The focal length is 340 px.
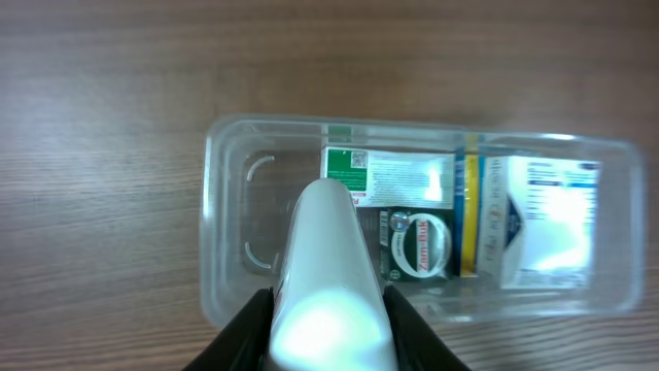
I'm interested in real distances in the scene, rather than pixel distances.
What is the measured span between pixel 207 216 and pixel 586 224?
313mm

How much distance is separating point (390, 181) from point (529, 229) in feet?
0.374

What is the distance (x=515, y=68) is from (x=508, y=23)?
4.7 centimetres

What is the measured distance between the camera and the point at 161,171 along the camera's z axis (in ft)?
0.940

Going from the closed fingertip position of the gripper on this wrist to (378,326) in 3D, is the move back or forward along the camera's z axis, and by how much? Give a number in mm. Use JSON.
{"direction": "back", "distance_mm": 24}

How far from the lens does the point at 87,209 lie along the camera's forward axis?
277 mm

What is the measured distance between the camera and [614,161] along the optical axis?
0.356 metres

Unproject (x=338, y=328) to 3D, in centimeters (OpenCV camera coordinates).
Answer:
(0.2, 2.9, 6.9)

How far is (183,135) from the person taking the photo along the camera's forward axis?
29.0 centimetres

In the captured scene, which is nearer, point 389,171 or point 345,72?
point 389,171

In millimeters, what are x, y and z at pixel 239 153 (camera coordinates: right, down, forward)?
(-81, -29, 296)

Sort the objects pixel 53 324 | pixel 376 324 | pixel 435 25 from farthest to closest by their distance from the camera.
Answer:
pixel 435 25 > pixel 53 324 > pixel 376 324

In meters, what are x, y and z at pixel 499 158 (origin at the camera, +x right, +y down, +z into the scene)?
(0.137, -0.023, 0.270)

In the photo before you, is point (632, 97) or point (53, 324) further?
point (632, 97)

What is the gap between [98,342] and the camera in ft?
0.908

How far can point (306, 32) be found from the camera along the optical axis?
30.8cm

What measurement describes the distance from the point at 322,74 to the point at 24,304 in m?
0.315

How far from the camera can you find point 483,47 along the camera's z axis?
334 millimetres

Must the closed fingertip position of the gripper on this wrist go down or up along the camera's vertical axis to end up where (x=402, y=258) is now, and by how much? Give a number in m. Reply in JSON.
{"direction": "down", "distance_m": 0.027}

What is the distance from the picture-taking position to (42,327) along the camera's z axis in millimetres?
271

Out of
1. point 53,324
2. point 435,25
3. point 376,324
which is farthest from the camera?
point 435,25

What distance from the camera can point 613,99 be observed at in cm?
35.6

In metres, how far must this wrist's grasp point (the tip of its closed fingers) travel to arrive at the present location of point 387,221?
0.198

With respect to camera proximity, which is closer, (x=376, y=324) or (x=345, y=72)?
(x=376, y=324)

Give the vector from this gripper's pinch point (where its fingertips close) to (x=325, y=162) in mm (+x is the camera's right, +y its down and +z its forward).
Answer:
(-3, -53, 182)

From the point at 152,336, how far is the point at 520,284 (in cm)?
30.8

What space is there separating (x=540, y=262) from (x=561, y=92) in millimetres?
194
